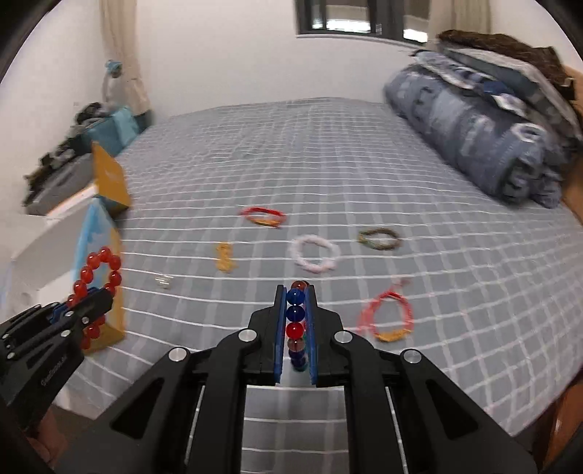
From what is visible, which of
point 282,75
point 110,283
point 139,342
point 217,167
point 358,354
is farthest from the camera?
point 282,75

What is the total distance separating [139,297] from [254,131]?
0.777 m

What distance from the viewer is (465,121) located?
44.0 centimetres

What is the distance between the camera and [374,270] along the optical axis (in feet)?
0.995

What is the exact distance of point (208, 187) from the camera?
52.1 centimetres

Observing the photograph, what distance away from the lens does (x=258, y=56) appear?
87.9cm

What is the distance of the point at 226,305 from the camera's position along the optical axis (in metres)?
0.273

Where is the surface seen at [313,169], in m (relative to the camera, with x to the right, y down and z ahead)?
(0.042, -0.174, 0.563)

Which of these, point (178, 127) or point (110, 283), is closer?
point (110, 283)

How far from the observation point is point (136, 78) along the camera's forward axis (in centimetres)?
82.3

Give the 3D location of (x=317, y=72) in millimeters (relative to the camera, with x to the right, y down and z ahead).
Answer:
(103, -853, 935)

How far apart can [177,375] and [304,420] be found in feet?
0.607

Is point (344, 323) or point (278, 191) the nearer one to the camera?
point (344, 323)

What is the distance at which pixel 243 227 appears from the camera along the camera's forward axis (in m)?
0.386

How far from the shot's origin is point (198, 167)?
2.075 ft

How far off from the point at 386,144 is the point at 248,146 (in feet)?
1.583

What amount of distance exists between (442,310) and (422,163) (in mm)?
514

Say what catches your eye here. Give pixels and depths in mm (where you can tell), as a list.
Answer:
- pink bead bracelet (302, 263)
- gold plate (388, 317): 249 mm
- box (54, 237)
- multicoloured bead bracelet (295, 330)
- red cord bracelet (262, 215)
- brown bracelet (379, 239)
